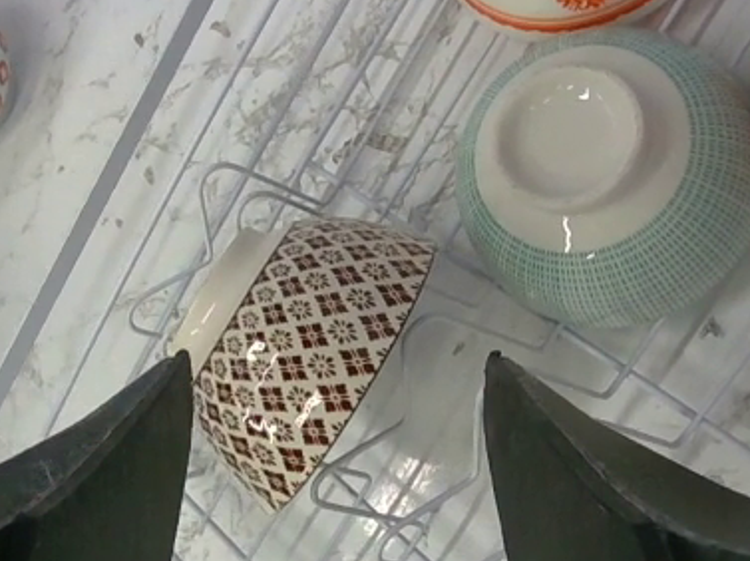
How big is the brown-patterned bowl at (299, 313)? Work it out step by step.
Physical span ≈ 8.9 cm
Opposite edges: (216, 448), (356, 221)
Span in the image = √((356 − 216)² + (448 − 221)²) = 267 px
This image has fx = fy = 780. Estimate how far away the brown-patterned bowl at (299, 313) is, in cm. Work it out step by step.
Distance from the camera = focal length × physical span / span in the image = 780 × 8.9 / 267 = 26.0 cm
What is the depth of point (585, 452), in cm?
9.7
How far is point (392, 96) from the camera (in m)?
0.37
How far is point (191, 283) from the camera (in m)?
0.42
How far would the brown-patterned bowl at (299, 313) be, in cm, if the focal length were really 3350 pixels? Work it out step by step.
Distance from the camera = focal length × physical span / span in the image = 3350 × 8.9 / 267 = 111.7 cm
